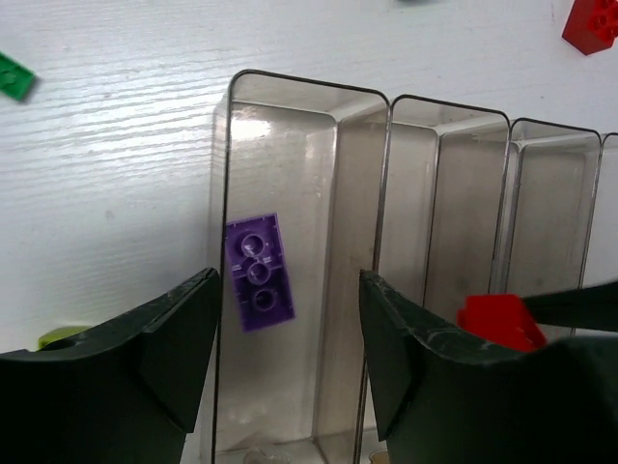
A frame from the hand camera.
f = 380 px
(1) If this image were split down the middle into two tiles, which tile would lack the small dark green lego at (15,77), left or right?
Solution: right
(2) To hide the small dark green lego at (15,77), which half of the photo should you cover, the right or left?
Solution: left
